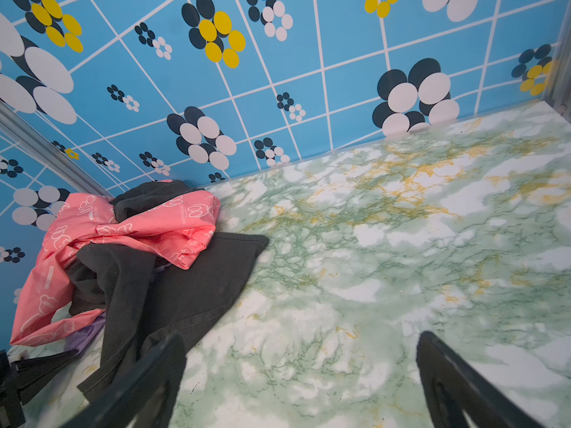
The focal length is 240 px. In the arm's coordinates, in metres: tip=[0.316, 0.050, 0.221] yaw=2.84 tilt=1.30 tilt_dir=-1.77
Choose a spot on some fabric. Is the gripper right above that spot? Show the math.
Fabric: pixel (181, 305)
Going straight down, the gripper lands at: (372, 423)
Offset right in the image ~ -0.285 m
Offset up in the image ~ 0.159 m
Image right, in the arm's axes = (cos(yaw), sin(yaw)) = (cos(2.84), sin(2.84)) = (-0.955, 0.297)
Image up, in the arm's axes = (-sin(yaw), cos(yaw)) = (-0.297, -0.955)
Move = offset right * image right + offset up * image up = -0.285 * (-0.955, 0.297) + 0.159 * (-0.297, -0.955) = (0.225, -0.236) m
Goal = tip + move = (0.316, 0.050) + (0.225, -0.236) = (0.541, -0.186) m
Length of the move = sqrt(0.225**2 + (-0.236)**2) = 0.326 m
Lined up (within 0.02 m)? 0.326 >= 0.02, so no
